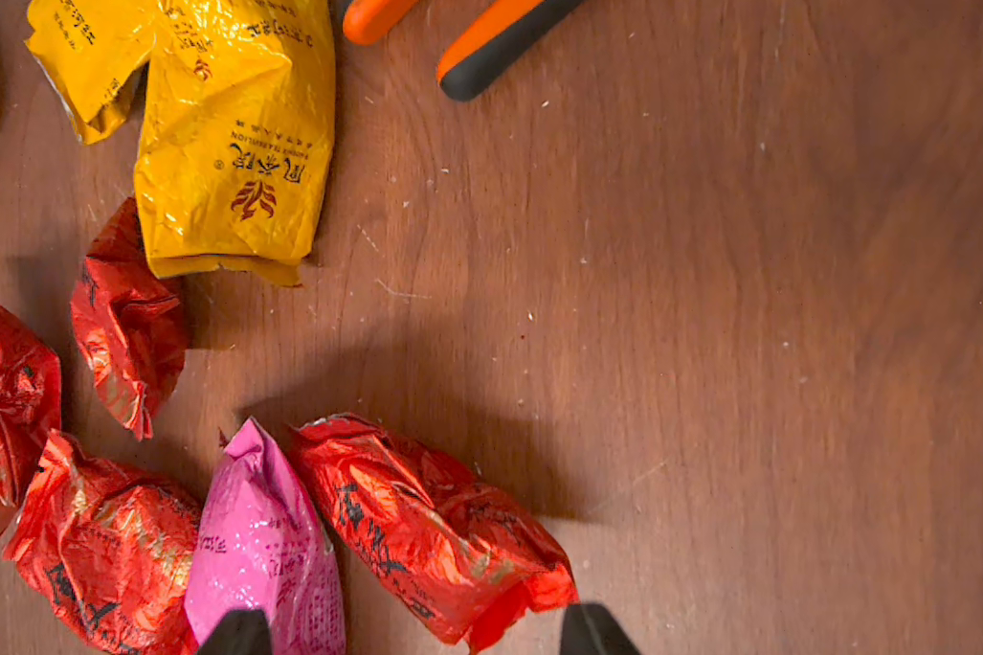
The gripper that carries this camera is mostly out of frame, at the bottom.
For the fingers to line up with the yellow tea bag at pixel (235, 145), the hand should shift 6 cm to the left.
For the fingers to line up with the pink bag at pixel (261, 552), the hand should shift 5 cm to the left.
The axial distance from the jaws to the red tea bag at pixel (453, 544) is 7 cm.
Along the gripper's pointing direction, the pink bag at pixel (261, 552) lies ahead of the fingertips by 7 cm.
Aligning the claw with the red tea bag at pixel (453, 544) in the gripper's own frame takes 1 cm to the right and 5 cm down.
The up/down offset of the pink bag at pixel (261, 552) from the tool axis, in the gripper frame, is 6 cm down.
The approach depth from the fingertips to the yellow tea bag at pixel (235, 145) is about 12 cm.
